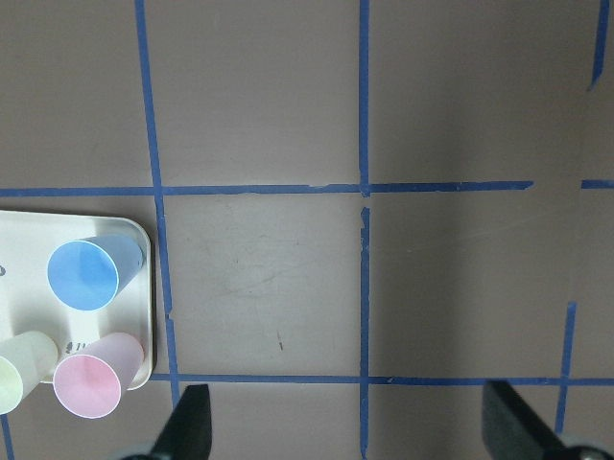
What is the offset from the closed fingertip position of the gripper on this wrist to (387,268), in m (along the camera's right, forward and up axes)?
(0.078, 0.362, 0.014)

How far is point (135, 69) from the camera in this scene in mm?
492

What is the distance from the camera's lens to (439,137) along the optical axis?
19.21 inches

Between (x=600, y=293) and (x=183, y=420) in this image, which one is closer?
(x=183, y=420)

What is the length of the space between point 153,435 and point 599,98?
0.67m

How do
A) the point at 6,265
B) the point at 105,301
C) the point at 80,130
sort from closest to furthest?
1. the point at 105,301
2. the point at 80,130
3. the point at 6,265

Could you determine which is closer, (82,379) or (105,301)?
(105,301)

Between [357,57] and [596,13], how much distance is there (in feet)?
0.81

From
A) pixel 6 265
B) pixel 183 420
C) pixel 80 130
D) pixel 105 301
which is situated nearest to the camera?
pixel 183 420

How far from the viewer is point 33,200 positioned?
529 millimetres

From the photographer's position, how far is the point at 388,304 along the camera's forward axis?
53.1cm

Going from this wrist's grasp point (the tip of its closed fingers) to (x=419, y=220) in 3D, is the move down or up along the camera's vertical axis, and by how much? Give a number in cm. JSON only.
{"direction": "up", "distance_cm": 7.0}

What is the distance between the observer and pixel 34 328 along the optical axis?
56.1 cm

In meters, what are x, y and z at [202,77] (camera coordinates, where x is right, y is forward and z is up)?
(-0.117, 0.489, 0.170)

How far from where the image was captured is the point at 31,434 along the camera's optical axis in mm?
597

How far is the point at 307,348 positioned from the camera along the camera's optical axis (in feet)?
1.80

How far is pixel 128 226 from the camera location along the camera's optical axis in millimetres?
523

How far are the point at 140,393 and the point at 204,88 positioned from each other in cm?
39.1

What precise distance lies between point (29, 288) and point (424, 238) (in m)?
0.48

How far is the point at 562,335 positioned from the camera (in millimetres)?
527

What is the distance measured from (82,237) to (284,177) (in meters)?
0.25

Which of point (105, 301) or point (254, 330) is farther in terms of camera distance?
point (254, 330)

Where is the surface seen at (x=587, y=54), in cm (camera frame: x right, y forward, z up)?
(29.0, 46.2, 18.6)

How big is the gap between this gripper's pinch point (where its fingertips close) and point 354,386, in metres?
0.42

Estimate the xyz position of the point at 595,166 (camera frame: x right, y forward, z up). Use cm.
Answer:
(31.2, 48.5, 7.2)

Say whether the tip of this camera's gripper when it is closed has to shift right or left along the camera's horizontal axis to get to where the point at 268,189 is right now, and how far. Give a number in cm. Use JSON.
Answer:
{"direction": "left", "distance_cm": 6.0}

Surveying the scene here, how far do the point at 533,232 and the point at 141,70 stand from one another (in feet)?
1.56
